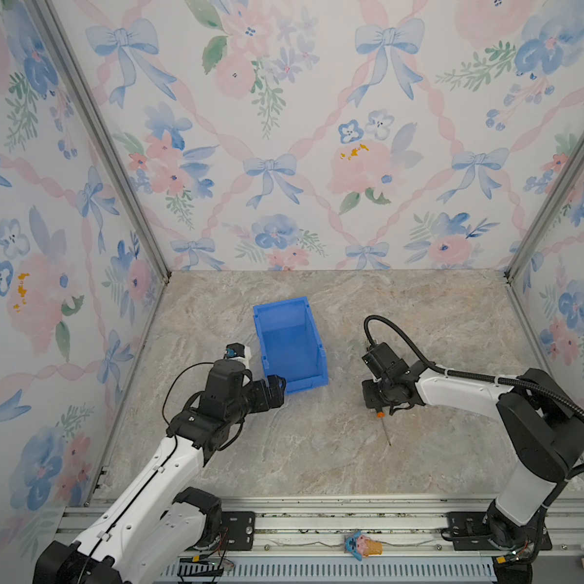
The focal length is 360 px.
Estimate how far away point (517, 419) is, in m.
0.478
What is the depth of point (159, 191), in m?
1.024
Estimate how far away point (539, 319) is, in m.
1.114
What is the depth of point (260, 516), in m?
0.788
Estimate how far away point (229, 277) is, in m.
1.215
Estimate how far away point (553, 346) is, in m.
1.058
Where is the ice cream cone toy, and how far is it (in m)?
(361, 546), 0.711 m
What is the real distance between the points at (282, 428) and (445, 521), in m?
0.412
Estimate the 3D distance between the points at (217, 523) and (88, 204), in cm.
76.8
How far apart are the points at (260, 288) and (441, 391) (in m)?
0.723
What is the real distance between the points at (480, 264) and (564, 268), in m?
0.266
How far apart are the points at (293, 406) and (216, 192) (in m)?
0.632
